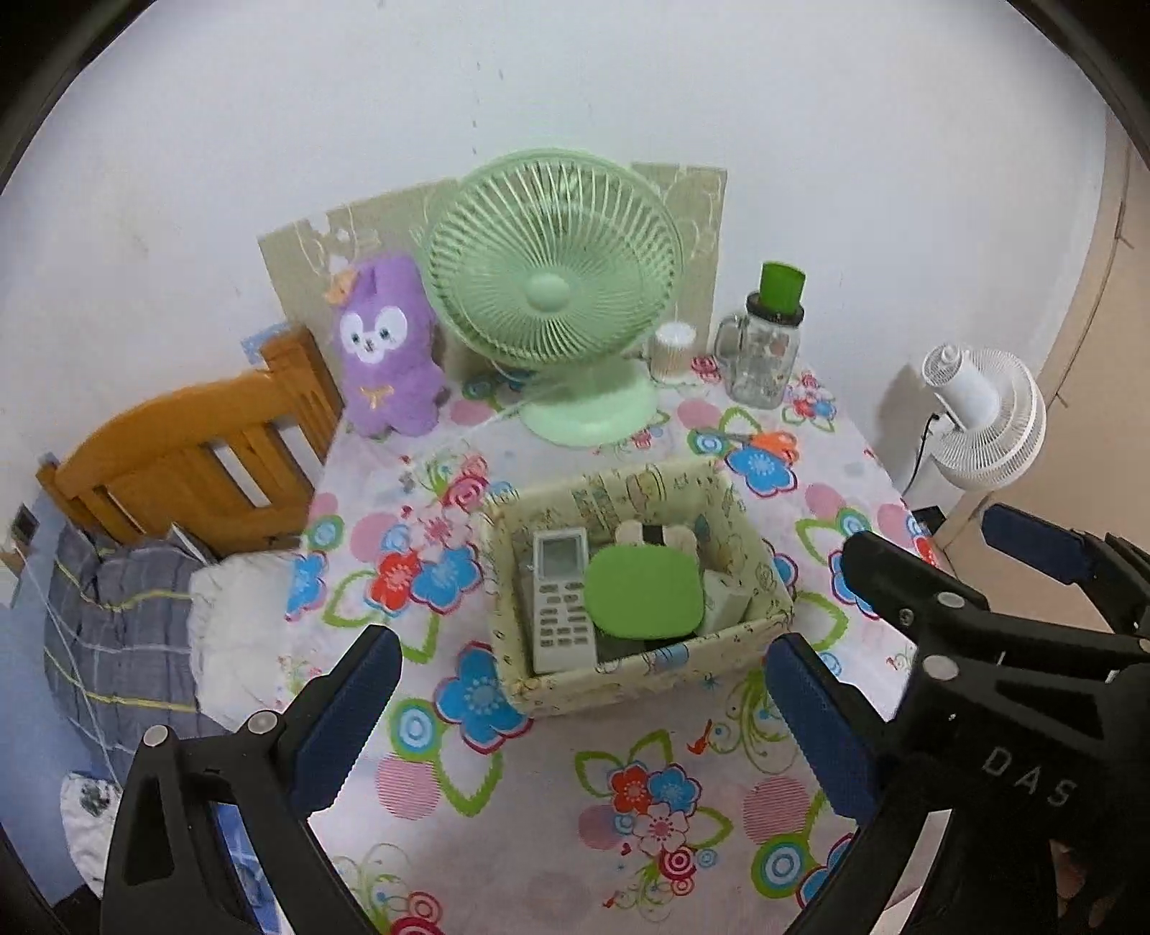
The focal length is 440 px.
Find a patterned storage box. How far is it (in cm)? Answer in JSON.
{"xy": [747, 639], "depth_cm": 25.9}
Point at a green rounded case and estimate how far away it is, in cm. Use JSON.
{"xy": [642, 592], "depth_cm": 32.0}
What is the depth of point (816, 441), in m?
0.50
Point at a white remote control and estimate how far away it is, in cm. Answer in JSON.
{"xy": [560, 598], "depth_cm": 32.3}
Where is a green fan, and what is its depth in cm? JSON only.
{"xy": [554, 288], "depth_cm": 30.8}
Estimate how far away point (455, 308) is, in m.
0.35
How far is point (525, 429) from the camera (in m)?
0.53
